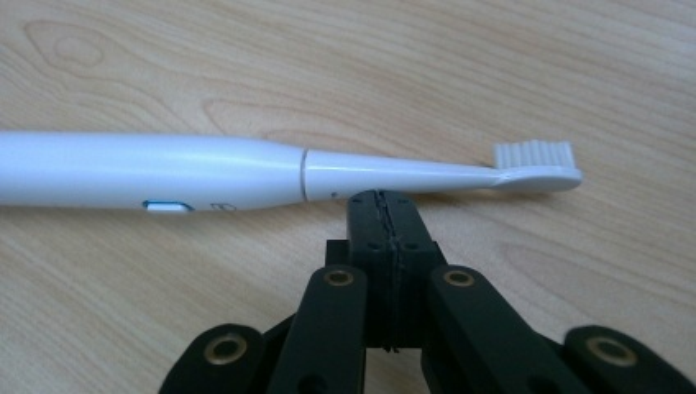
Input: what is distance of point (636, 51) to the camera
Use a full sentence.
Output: Looking through the camera, point (636, 51) is about 12.9 centimeters away.
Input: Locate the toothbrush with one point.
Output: (206, 168)
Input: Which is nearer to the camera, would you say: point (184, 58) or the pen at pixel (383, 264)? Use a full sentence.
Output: I can't tell, because I don't see any pen.
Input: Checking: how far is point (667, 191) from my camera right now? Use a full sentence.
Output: Point (667, 191) has a depth from the camera of 11.3 centimeters.
